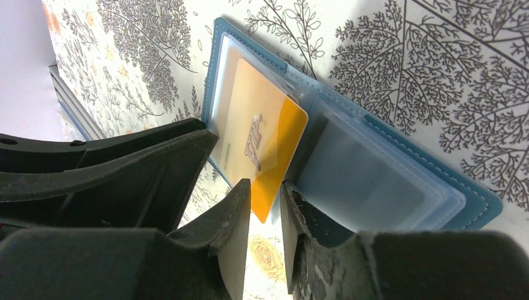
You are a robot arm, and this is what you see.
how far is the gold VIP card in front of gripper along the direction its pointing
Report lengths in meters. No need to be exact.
0.02

